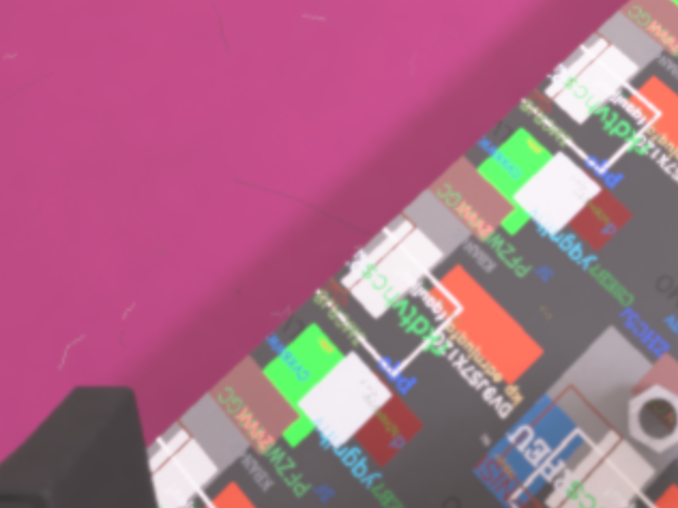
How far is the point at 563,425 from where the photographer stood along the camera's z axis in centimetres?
14.4

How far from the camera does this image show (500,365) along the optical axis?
14.9cm

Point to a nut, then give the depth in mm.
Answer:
(676, 410), 134 mm

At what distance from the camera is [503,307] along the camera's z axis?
15.1cm

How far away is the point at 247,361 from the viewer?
163mm

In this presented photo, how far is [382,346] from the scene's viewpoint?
0.156 metres
